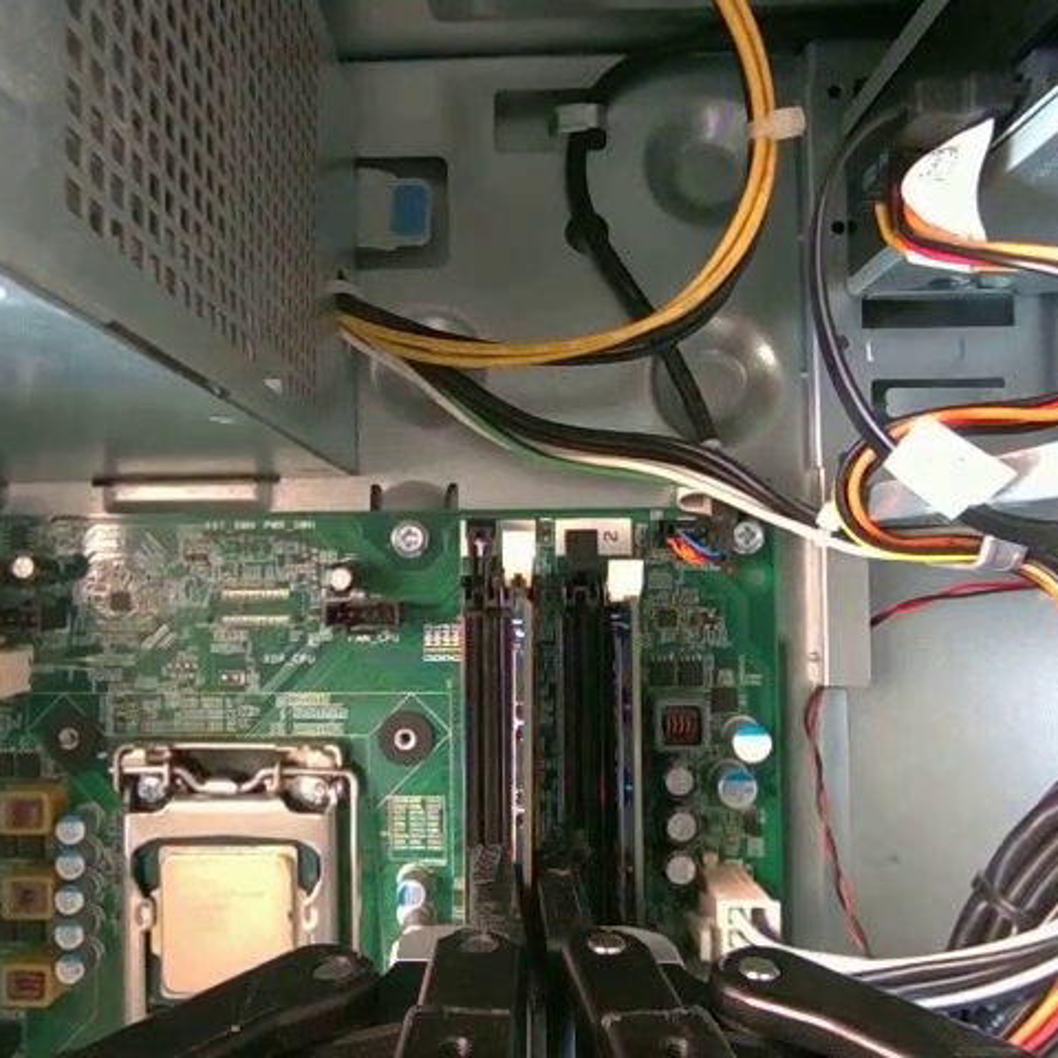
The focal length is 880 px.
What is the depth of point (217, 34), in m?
0.108
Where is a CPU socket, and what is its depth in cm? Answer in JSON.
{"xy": [228, 893], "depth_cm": 18.5}
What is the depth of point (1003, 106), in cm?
12.6
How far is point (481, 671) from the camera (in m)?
0.168
